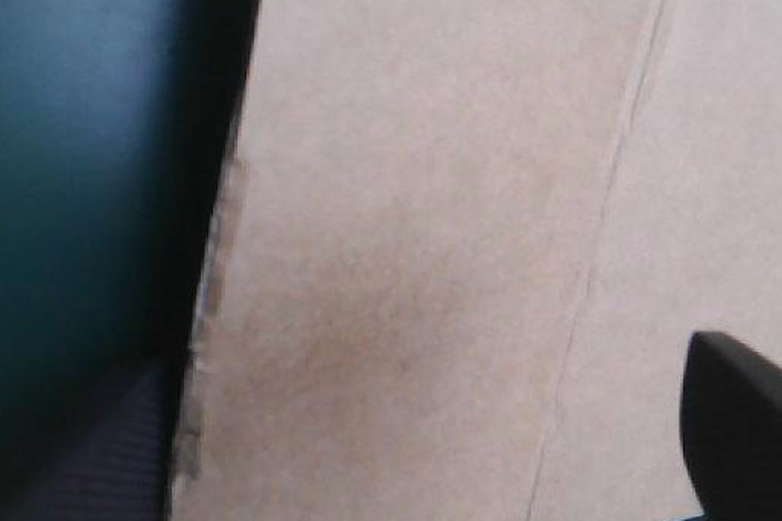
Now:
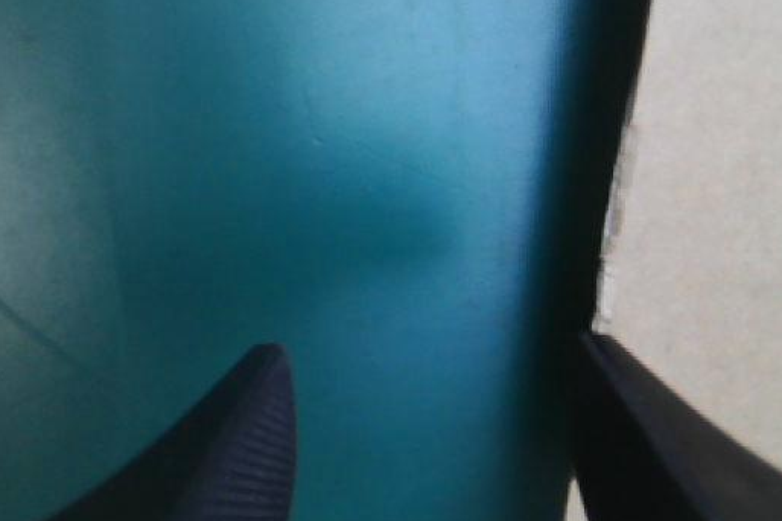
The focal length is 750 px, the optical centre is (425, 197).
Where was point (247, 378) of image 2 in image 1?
on the gripper
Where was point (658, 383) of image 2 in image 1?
on the gripper
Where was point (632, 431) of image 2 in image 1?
on the gripper
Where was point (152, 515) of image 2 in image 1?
on the gripper
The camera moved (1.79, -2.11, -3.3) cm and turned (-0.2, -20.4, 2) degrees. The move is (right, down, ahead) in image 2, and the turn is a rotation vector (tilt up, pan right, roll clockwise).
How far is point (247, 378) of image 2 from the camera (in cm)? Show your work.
Same point in image 1: it moves with the camera, so can't triangulate
Depth by eye: about 10.1 cm
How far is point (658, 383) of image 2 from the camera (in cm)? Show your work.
Same point in image 1: it moves with the camera, so can't triangulate
Depth by eye: about 10.0 cm
